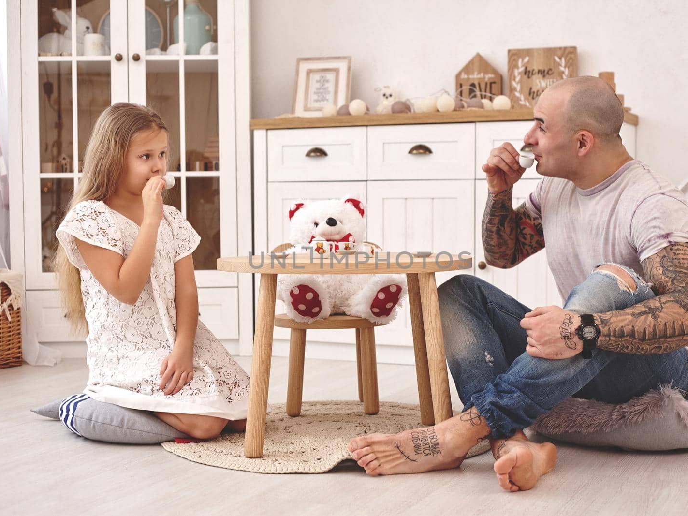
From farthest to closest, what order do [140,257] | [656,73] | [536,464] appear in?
1. [656,73]
2. [140,257]
3. [536,464]

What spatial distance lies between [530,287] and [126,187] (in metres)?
1.47

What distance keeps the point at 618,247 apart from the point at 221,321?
1.86m

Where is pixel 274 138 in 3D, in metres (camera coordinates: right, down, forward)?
(-0.27, -0.46, 2.94)

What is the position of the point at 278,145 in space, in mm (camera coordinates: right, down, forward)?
(-254, -436, 2933)

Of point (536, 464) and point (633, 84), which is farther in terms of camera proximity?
point (633, 84)

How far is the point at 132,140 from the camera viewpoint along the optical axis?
5.99ft

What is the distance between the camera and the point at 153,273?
1.81 meters

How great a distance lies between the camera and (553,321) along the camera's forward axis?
1328mm

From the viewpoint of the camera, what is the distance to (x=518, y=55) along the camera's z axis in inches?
117

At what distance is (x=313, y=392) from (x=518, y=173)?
100 cm

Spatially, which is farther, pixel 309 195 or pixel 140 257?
pixel 309 195

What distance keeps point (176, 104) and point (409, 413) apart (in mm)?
1702

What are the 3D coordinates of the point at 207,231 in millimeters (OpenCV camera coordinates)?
(-549, -105, 3046)

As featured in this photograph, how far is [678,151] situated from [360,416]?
5.51 ft

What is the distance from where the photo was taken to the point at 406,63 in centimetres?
319

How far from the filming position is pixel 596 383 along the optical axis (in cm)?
157

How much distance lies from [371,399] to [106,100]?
1.78m

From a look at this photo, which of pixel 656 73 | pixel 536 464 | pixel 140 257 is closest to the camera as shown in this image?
pixel 536 464

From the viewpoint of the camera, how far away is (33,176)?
3.00 metres

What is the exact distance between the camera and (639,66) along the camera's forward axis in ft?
9.34

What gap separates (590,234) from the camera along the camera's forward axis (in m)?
1.58

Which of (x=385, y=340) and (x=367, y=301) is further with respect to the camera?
(x=385, y=340)
